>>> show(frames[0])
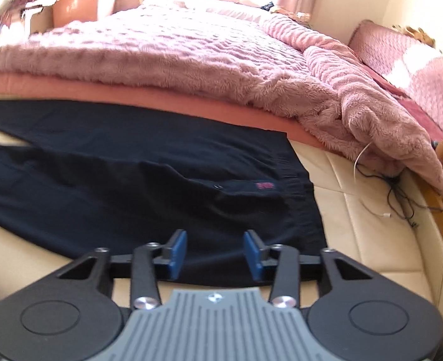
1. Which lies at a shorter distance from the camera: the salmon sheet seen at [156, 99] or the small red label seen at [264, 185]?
small red label
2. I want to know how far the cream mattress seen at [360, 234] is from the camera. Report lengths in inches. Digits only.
15.1
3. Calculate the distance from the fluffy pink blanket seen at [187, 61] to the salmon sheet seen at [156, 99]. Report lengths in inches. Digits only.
5.1
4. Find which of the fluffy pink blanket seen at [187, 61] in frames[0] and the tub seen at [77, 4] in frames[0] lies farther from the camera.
tub
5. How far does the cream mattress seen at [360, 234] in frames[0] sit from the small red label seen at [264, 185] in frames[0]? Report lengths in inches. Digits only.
8.4
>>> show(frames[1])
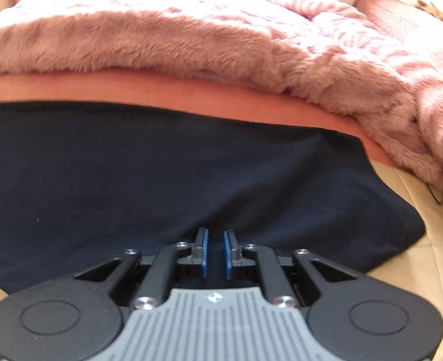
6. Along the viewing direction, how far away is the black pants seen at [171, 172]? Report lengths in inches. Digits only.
8.5
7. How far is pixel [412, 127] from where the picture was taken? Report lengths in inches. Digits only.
11.9
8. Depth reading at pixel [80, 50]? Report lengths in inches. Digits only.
9.9
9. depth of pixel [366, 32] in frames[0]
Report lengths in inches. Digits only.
61.9
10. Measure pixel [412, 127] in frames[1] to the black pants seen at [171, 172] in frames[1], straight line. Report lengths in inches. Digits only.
15.7
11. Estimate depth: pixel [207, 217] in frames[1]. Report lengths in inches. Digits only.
7.5
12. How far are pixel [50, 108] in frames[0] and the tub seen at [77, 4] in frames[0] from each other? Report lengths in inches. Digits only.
67.2
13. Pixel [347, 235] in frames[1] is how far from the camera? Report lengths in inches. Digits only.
7.7
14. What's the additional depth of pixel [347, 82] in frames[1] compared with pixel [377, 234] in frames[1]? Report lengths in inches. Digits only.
4.9
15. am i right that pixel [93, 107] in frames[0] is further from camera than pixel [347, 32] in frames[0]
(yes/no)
no
